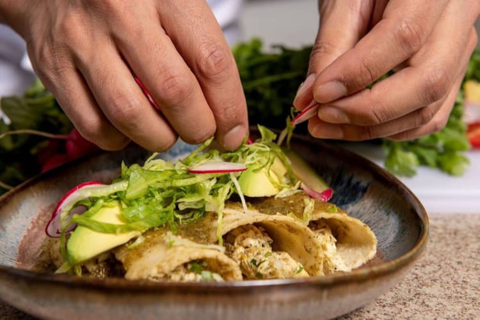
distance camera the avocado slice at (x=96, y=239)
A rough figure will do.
46 cm
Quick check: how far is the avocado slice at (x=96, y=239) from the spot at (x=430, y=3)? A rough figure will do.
27 cm
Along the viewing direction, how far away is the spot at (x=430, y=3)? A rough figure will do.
53 cm
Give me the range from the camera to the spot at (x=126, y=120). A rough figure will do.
50 cm
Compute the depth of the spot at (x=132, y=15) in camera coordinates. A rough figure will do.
48 cm
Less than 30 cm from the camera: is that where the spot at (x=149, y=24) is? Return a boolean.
False
